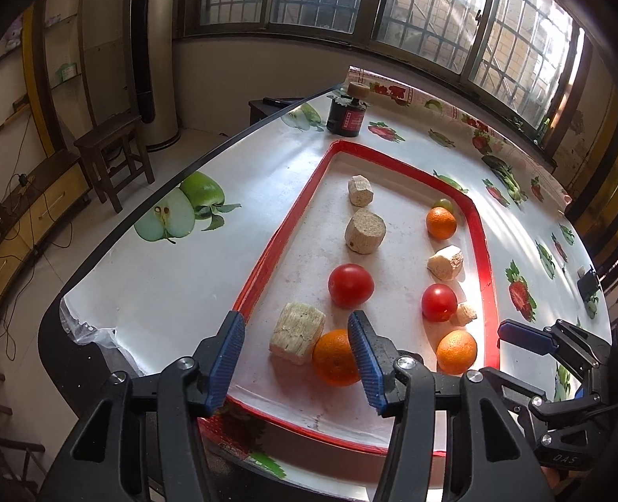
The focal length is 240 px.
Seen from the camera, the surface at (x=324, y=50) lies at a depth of 1034 millimeters.
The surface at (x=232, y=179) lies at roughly 234 millimeters from the camera.
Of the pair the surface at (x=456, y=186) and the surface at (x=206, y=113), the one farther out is the surface at (x=206, y=113).
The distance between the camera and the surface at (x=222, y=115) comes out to 1562 millimeters.
